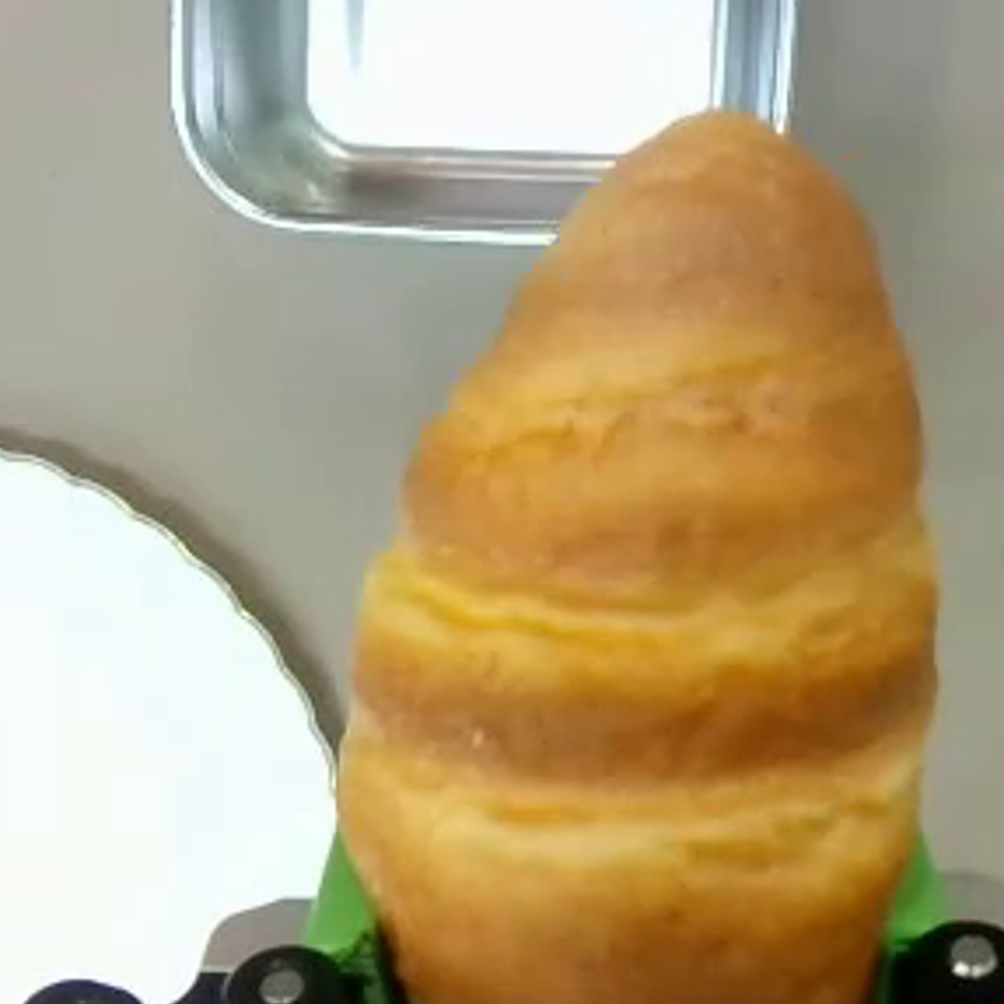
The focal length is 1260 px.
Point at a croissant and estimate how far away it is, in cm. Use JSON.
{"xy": [648, 655], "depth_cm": 10.5}
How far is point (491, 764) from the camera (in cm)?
10.9
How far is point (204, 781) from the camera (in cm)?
35.1
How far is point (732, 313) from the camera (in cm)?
10.7
